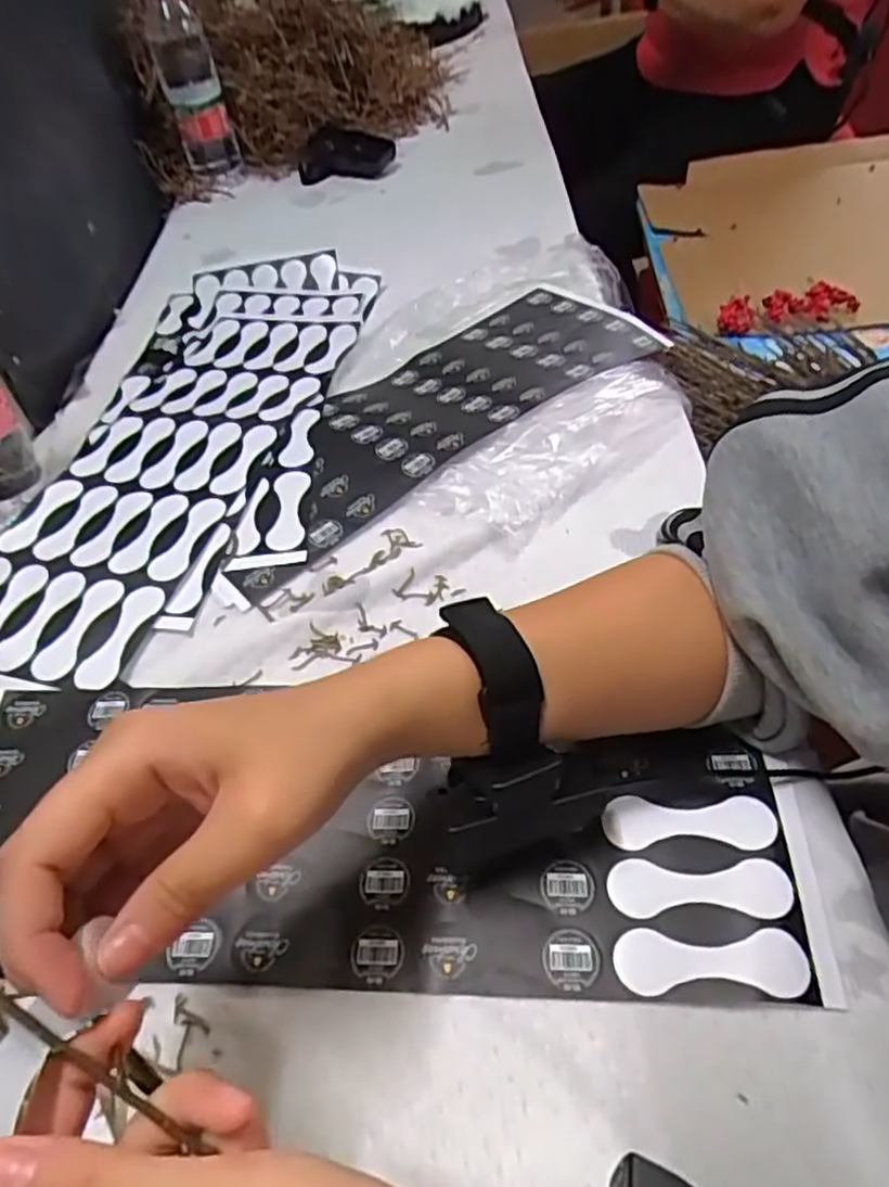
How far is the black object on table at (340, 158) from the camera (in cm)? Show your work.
Edge pixels: (299, 156), (395, 147)
Actual span ≈ 12.3 cm
Span in pixels = √((395 - 299)² + (156 - 147)²) = 96 px
Focal length ≈ 760 px
Depth = focal length · actual span / span in pixels = 760 · 12.3 / 96 = 97.4 cm
